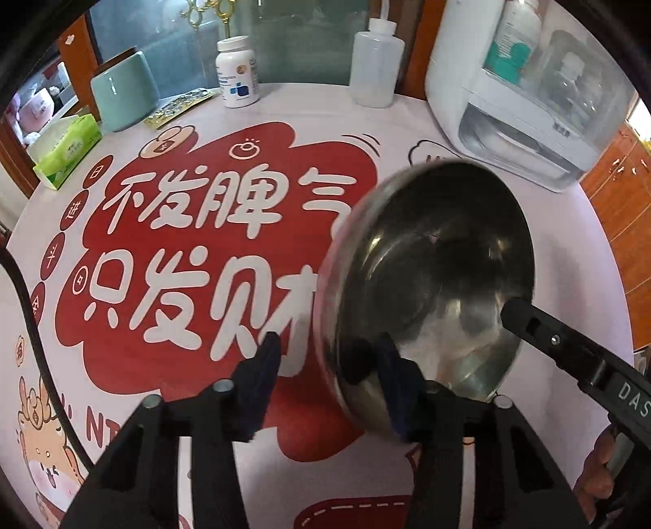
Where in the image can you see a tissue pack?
(65, 150)

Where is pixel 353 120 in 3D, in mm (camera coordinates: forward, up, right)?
(256, 186, 35)

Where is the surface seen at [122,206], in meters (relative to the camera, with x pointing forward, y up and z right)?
(0.190, 0.073, -0.210)

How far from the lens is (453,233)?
13.2 cm

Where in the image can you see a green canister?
(123,94)

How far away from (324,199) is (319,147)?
0.072 meters

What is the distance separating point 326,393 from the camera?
137mm

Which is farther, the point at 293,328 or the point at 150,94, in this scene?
the point at 150,94

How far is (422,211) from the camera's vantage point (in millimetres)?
124

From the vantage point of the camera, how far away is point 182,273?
0.164 m

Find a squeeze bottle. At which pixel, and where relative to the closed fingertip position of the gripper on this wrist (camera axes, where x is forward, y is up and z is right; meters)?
(373, 65), offset (0.088, 0.290, 0.061)

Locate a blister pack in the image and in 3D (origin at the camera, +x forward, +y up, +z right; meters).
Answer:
(178, 108), at (0.264, 0.251, -0.218)

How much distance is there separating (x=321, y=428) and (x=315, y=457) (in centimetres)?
2.0

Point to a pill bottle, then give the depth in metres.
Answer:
(239, 73), 0.218 metres

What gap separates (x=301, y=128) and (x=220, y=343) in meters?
0.232

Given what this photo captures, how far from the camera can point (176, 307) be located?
0.501 feet

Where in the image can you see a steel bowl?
(428,265)

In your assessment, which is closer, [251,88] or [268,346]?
[268,346]

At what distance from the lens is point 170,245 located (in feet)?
0.567

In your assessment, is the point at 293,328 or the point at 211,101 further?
the point at 211,101

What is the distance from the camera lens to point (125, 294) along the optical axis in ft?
0.503

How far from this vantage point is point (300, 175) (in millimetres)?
208

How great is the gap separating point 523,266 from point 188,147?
1.078ft
